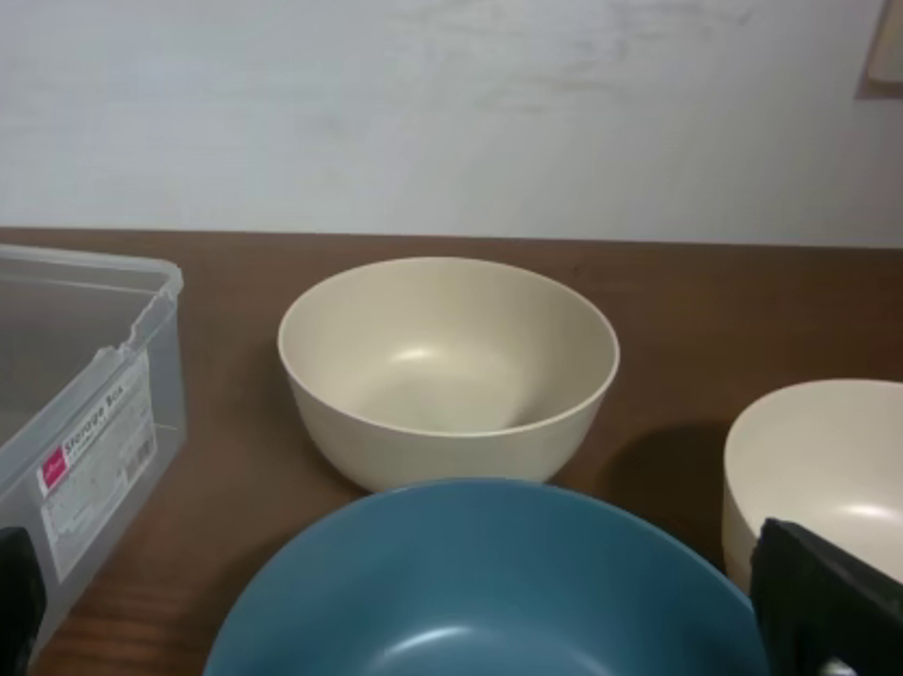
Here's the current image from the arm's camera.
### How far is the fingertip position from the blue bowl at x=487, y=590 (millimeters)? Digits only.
188

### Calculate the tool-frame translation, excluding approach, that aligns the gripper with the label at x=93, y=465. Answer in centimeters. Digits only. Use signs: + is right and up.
-11.2, -9.8

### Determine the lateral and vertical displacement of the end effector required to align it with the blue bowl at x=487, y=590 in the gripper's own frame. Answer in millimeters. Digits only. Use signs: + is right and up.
40, -135

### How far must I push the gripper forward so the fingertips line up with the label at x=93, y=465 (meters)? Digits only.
0.150

